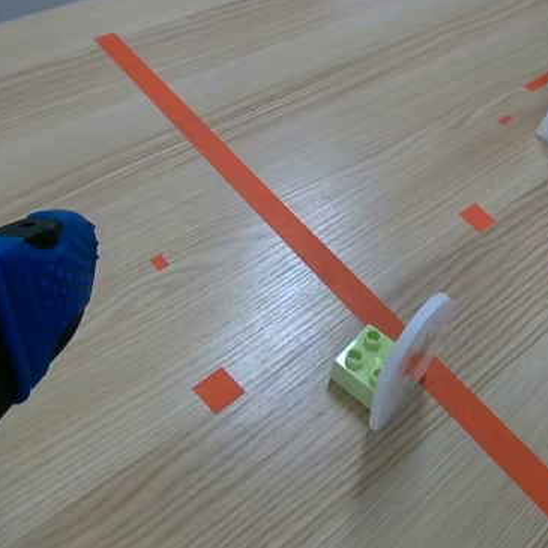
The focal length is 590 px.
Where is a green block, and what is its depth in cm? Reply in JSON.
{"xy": [358, 367], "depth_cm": 30.8}
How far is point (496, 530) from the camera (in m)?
0.28
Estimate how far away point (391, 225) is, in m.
0.40
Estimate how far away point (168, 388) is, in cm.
31.0
